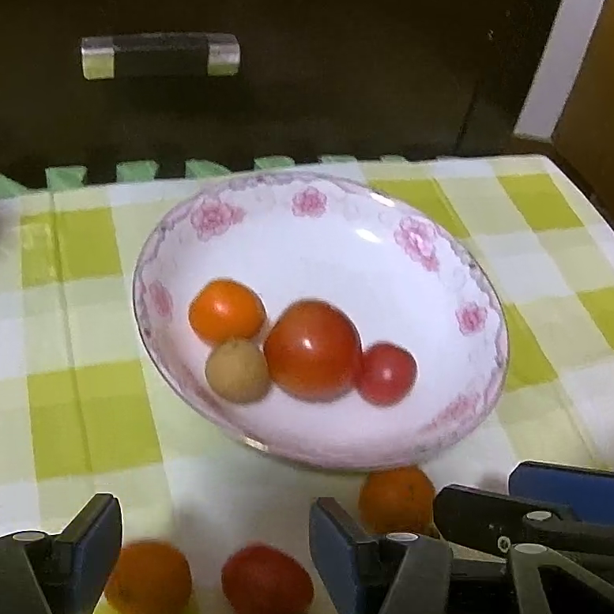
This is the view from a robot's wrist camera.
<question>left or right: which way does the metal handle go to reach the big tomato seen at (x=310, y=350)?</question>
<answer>Right</answer>
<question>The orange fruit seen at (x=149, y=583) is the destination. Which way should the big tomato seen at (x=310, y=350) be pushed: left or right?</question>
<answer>Left</answer>
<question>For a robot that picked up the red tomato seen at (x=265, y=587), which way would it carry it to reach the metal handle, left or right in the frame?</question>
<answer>Left</answer>
